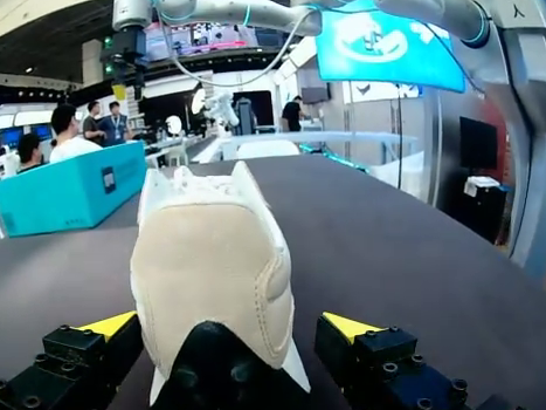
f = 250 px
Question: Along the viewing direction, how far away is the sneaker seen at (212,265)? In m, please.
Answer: 0.09 metres.

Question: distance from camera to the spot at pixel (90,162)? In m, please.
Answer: 0.37 metres.

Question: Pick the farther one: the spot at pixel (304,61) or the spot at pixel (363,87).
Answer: The spot at pixel (304,61).

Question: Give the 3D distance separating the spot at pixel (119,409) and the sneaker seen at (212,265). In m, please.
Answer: 0.12 metres.

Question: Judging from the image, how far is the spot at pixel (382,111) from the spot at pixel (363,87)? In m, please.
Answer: 0.73 metres.

